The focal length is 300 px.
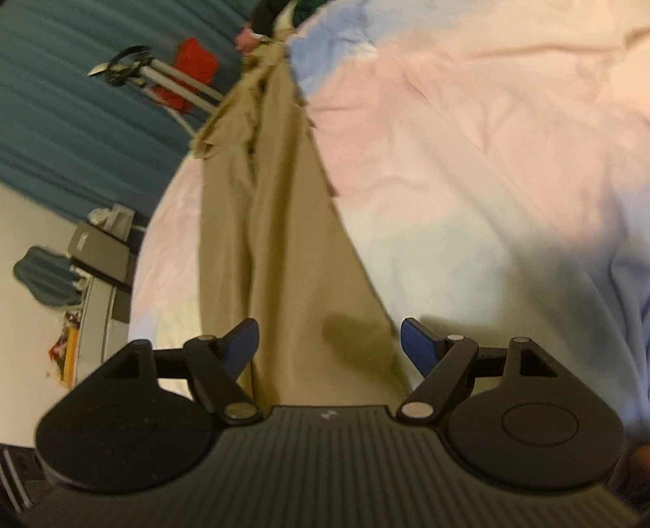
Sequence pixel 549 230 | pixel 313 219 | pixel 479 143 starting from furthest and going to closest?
1. pixel 313 219
2. pixel 479 143
3. pixel 549 230

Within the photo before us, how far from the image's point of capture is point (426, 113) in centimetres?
20.6

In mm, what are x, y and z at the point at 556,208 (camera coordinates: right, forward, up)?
(119, 126, 25)

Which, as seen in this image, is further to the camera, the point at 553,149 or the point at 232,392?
the point at 553,149

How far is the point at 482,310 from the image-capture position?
0.472 feet

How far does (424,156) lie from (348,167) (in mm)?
70

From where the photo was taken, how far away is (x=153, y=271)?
551 millimetres

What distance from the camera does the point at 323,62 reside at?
339 millimetres

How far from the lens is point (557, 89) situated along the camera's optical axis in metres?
0.137

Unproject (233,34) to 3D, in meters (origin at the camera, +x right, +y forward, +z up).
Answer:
(-0.482, 1.153, 1.099)

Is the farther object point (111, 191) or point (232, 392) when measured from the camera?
point (111, 191)

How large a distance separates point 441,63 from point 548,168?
14.7 cm

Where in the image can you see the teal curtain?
(61, 102)

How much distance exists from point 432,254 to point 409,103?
13.4 centimetres

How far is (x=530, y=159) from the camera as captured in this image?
14.2 cm

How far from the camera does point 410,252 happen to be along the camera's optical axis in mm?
183

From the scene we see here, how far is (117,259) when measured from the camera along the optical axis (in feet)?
4.515

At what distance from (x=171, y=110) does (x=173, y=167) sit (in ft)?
2.383
